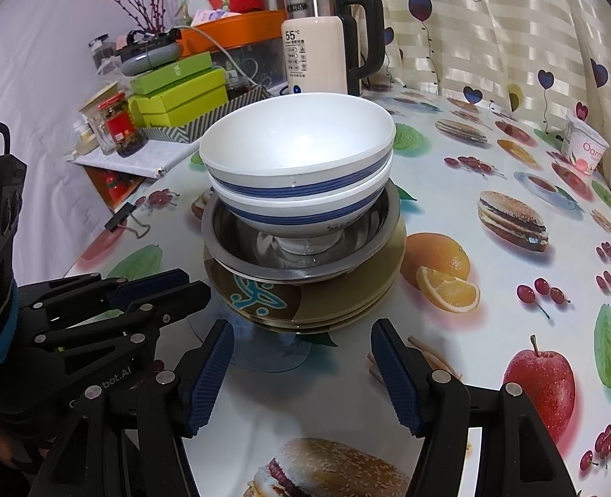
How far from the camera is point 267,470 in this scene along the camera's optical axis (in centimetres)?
11.3

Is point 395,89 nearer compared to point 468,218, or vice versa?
point 468,218

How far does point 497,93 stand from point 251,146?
0.591 m

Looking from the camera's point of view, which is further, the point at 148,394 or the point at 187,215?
the point at 187,215

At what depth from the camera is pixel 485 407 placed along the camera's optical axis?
59mm

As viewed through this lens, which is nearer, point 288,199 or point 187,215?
point 288,199

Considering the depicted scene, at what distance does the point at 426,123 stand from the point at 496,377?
391mm

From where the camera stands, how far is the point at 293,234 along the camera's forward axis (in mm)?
137

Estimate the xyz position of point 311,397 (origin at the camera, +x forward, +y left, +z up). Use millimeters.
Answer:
(144, -4, -91)

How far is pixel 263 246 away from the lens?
0.196 m

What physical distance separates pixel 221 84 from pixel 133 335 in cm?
52.2

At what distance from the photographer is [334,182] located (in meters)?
0.111

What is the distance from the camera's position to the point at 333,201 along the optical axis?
11.7 cm

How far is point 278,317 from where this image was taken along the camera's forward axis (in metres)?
0.147

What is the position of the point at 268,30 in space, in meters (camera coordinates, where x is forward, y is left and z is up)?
(0.462, 0.082, 0.511)

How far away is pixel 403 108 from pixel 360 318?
16.77 inches

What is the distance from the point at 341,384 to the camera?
0.147 metres
